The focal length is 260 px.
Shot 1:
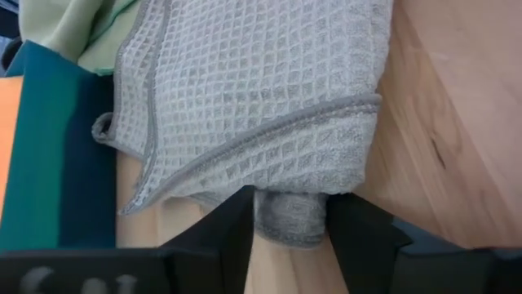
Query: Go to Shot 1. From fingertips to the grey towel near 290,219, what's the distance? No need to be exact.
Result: Approx. 1 centimetre
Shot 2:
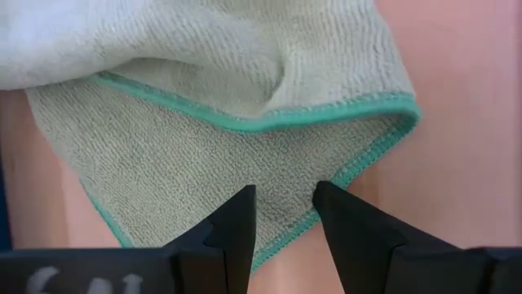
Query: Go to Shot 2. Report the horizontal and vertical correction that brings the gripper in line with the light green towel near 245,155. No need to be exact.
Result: 2 centimetres left, 1 centimetre up
